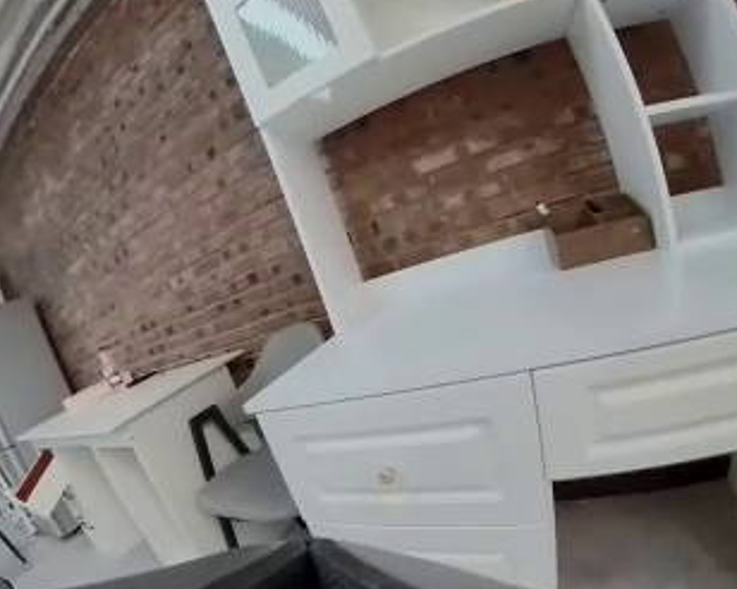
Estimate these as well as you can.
the desk drawers at (427, 463) depth: 43 centimeters
range to point (187, 389): 102 centimeters
point (218, 152) depth: 118 centimeters
estimated depth of point (309, 254): 81 centimeters
the desk drawers at (427, 463) → point (206, 231) length: 116 centimeters
